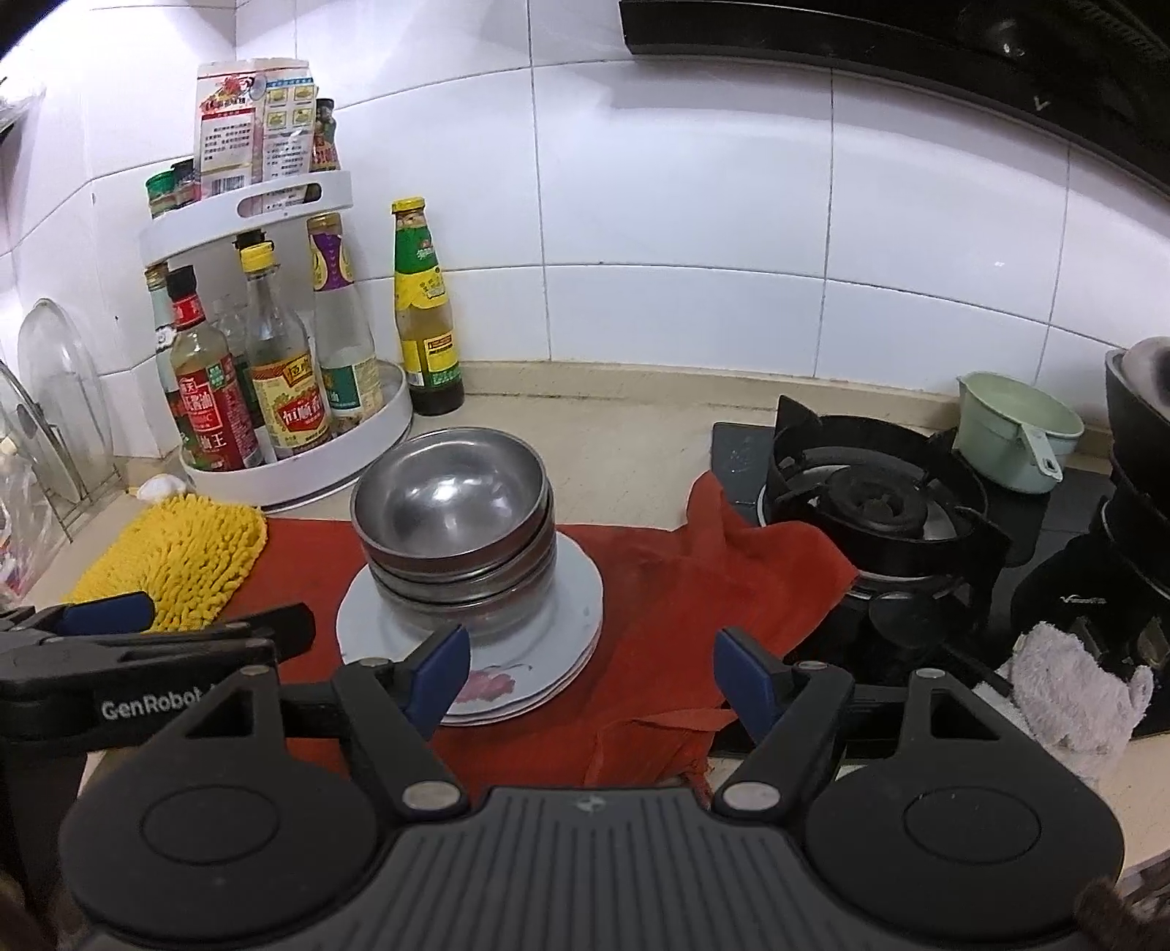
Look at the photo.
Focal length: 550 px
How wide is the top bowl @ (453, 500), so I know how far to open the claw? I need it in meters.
approx. 0.112m
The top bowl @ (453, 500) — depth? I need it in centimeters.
approx. 32.4cm
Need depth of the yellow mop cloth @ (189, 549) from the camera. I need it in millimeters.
approx. 427mm
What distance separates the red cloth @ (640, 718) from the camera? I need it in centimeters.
approx. 27.4cm
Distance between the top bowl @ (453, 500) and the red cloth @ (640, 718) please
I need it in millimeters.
approx. 167mm
